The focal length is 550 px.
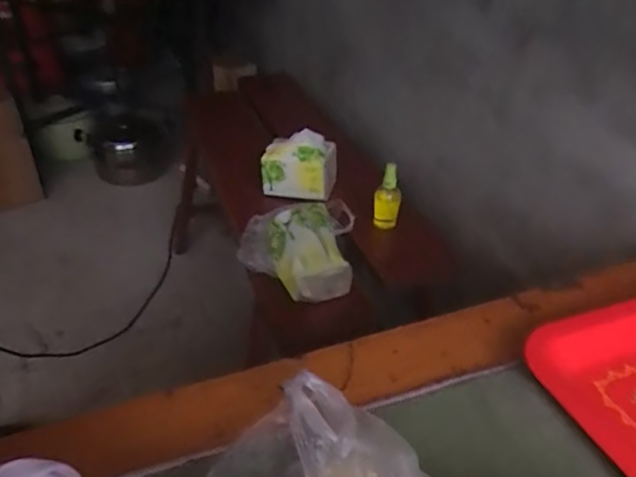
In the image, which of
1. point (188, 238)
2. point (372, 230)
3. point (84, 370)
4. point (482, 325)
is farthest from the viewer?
point (188, 238)

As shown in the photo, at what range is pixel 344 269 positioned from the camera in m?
0.804

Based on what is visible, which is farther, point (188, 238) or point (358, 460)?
point (188, 238)

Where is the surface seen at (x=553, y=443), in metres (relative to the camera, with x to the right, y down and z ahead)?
(0.166, 0.145, 0.391)

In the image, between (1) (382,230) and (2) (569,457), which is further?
(1) (382,230)

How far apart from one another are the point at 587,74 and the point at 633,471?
0.636 meters

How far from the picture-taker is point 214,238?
1.732 metres

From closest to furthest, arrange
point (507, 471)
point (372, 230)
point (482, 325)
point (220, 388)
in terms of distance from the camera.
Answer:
point (507, 471) → point (220, 388) → point (482, 325) → point (372, 230)

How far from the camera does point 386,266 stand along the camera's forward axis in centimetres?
98.3

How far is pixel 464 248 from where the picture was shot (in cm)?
94.5

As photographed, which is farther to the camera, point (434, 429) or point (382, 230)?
point (382, 230)

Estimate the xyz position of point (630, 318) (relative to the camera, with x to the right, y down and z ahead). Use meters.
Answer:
(0.279, 0.072, 0.494)

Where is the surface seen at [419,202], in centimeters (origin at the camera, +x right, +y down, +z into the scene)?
(22.2, -7.9, 121.3)

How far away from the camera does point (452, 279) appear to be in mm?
940

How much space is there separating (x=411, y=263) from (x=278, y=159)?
32.2 centimetres

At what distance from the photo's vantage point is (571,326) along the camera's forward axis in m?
0.479

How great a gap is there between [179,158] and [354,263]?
110.7 centimetres

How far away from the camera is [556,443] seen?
15.46 inches

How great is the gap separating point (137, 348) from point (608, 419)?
122.0 centimetres

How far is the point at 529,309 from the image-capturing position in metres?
0.535

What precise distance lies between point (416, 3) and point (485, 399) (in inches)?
53.87

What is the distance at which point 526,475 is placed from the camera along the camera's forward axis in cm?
37.2

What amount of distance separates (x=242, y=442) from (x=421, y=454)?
122 mm
